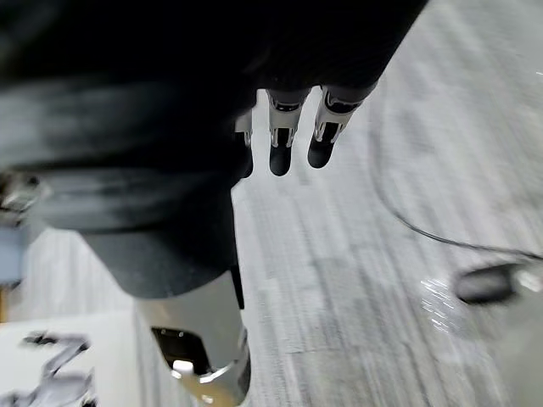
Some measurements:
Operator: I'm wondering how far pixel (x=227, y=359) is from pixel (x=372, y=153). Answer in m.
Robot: 0.642
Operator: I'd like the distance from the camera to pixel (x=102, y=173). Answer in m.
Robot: 0.052
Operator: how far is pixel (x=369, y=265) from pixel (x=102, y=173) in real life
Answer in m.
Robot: 0.611
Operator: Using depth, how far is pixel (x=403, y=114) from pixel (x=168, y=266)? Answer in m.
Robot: 0.731
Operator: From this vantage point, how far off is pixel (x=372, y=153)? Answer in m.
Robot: 0.628
